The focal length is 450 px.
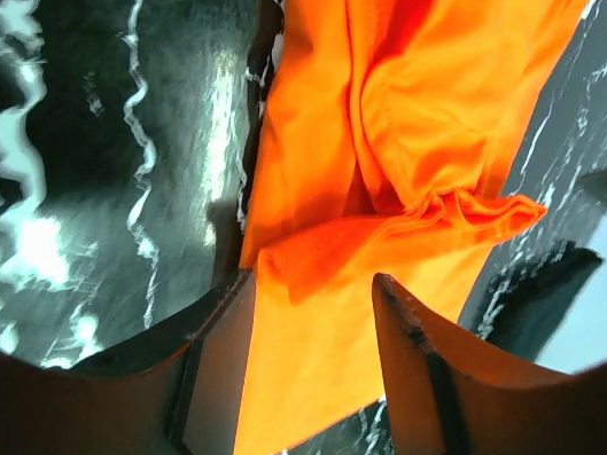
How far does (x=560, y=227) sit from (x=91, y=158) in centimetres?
52.4

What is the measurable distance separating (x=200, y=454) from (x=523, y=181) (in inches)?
14.53

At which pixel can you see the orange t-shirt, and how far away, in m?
(411, 116), 0.212 m

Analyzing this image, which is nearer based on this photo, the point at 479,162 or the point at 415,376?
the point at 415,376

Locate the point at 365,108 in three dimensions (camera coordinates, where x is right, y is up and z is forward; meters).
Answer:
(0.027, 0.052, 0.195)

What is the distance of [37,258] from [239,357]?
0.08 metres

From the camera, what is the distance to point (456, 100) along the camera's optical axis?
0.739ft

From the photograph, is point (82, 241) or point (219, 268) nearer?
point (82, 241)

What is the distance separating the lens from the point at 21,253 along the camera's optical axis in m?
0.14

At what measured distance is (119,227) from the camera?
0.529 ft

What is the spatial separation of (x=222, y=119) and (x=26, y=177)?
6.6cm

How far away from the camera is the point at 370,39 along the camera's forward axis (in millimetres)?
182

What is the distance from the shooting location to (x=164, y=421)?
0.06 metres

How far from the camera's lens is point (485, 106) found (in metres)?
0.24

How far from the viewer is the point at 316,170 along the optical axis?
0.20 metres

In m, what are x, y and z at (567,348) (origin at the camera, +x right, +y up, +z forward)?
(0.449, -0.207, 0.740)

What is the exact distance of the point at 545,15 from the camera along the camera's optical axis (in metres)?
0.25

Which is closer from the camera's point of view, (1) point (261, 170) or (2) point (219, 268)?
(1) point (261, 170)
